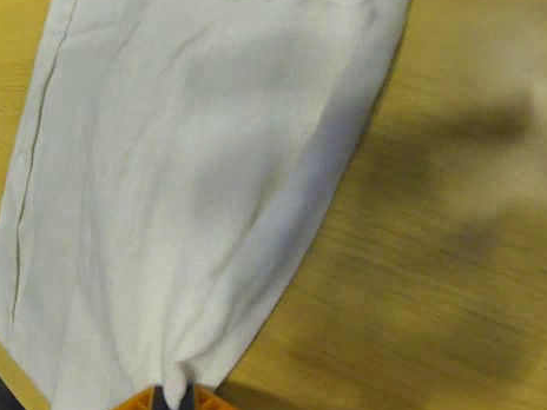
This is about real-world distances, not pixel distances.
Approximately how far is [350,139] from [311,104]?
19 millimetres

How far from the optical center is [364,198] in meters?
0.114

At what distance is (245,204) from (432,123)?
0.069 m

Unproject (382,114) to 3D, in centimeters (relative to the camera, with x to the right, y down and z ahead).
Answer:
(3.5, -3.1, 11.1)

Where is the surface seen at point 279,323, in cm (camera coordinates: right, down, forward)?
(0.4, 4.6, 12.5)

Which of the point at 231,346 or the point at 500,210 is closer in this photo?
the point at 500,210

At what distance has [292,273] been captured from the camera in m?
0.124

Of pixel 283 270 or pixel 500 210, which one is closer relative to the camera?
pixel 500 210

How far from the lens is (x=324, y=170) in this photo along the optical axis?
4.58 inches

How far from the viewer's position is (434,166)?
0.340ft

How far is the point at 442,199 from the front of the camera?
0.102 meters

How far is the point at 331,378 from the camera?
0.375ft

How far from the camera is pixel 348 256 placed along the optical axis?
0.378 ft

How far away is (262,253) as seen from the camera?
0.125 metres

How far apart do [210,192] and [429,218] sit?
7.7 centimetres

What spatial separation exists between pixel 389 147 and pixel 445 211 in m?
0.027
